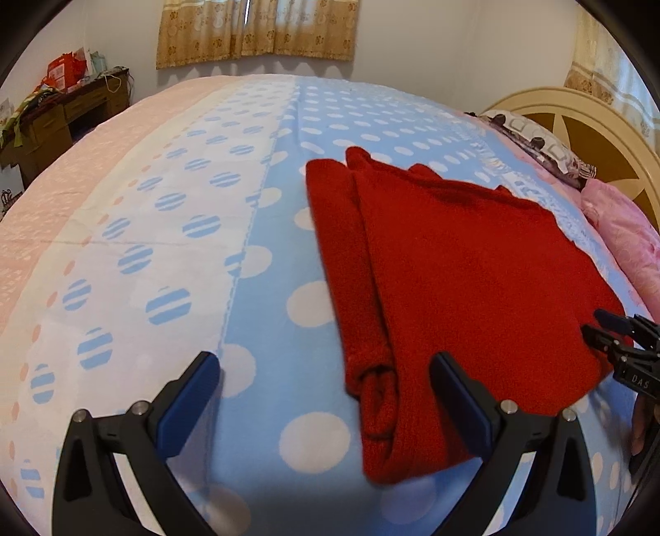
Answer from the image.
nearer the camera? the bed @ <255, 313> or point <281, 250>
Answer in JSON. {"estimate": "bed @ <255, 313>"}
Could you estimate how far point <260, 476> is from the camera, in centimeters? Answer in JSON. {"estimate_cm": 8}
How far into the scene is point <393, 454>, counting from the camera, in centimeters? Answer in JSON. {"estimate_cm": 8}
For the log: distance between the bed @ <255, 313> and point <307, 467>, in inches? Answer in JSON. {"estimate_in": 3}
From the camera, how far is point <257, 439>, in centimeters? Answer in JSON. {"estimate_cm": 9}
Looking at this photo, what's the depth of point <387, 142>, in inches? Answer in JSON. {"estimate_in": 13}
